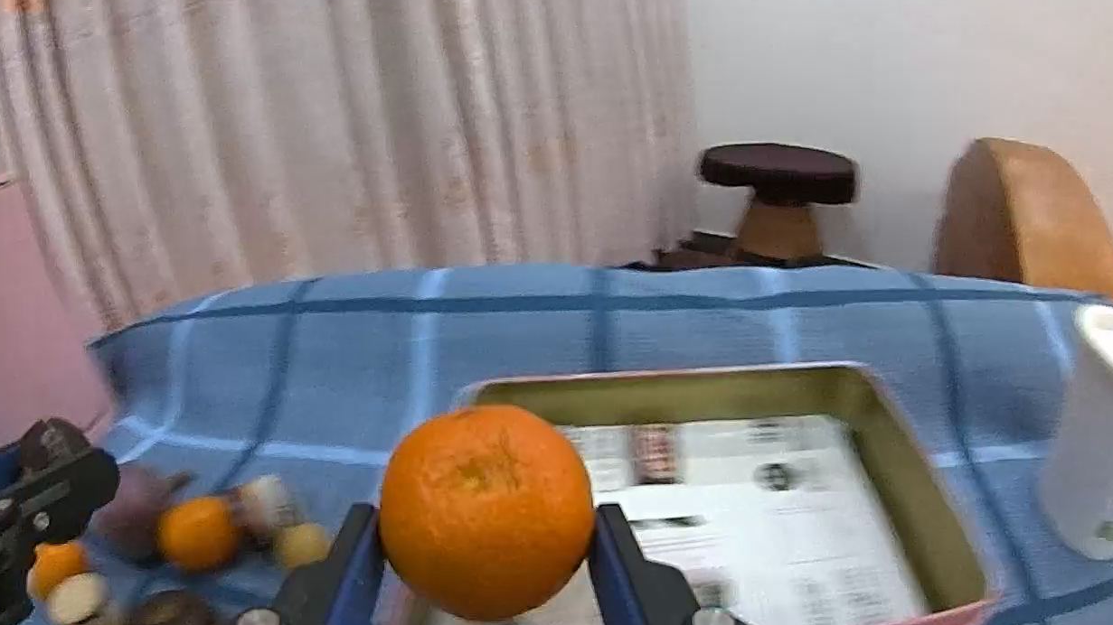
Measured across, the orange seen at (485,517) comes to 1.7 inches.
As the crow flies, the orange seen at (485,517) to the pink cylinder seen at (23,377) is 15.8 inches.
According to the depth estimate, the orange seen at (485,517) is 3.9 inches from the camera.
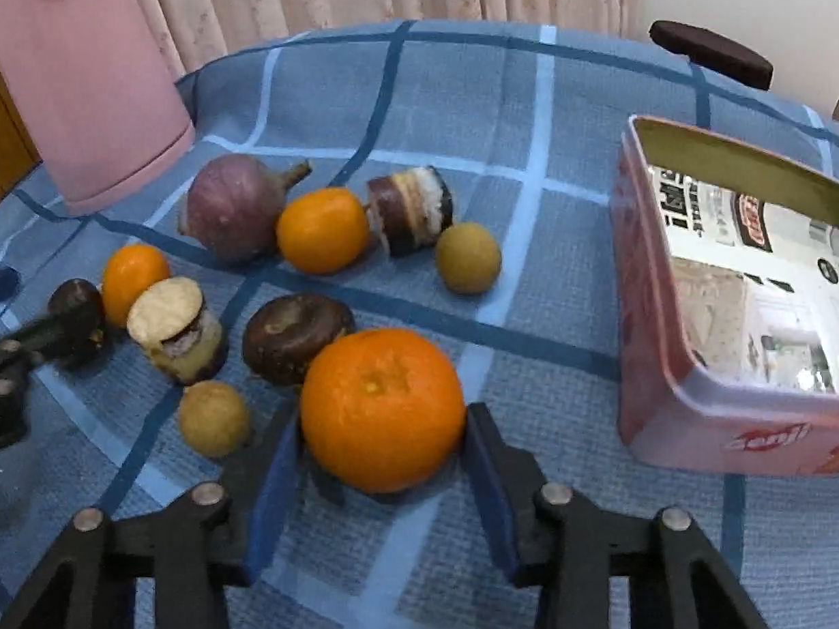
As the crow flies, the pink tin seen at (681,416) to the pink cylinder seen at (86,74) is 14.7 inches.
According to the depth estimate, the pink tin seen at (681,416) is 3.3 inches from the camera.
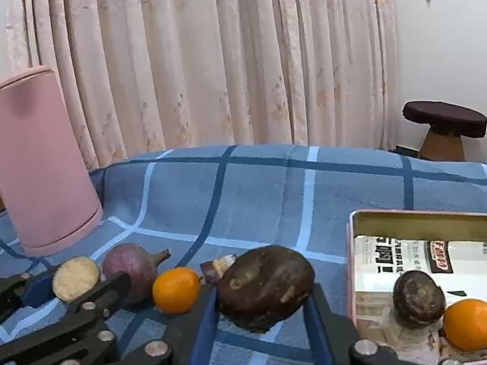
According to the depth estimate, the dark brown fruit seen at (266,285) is 4.2 inches from the camera.
